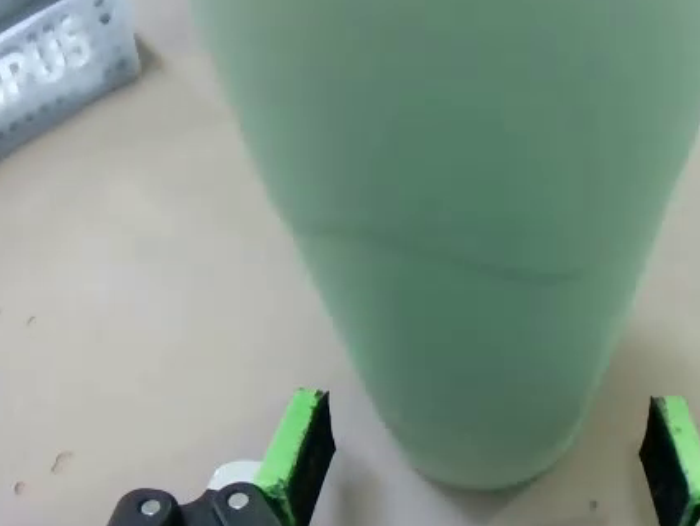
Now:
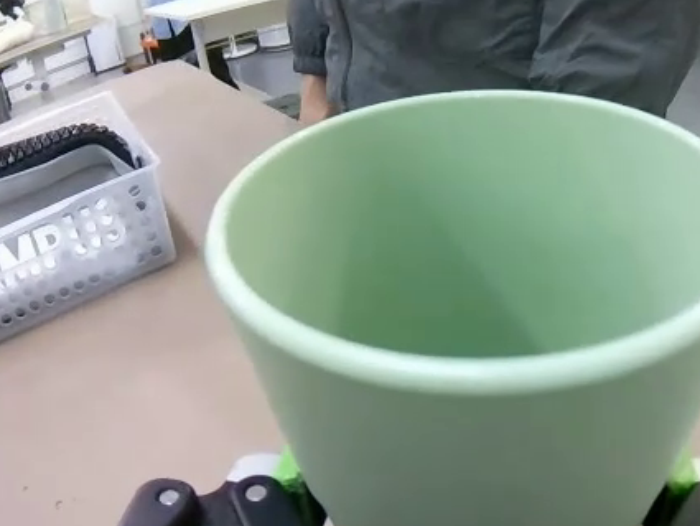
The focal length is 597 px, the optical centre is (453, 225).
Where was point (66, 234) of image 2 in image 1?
[29, 57]
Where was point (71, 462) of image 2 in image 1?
[41, 280]
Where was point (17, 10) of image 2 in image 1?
out of view
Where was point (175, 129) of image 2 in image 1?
out of view
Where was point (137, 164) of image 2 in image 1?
out of view
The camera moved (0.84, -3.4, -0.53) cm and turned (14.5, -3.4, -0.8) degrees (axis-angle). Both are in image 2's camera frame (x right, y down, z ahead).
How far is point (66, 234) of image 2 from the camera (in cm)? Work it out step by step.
Match in image 1: (29, 57)
Lens distortion: too large to triangulate
Depth: about 32.4 cm
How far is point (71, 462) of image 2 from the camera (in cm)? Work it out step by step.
Match in image 1: (41, 280)
Lens distortion: too large to triangulate
Depth: about 23.2 cm
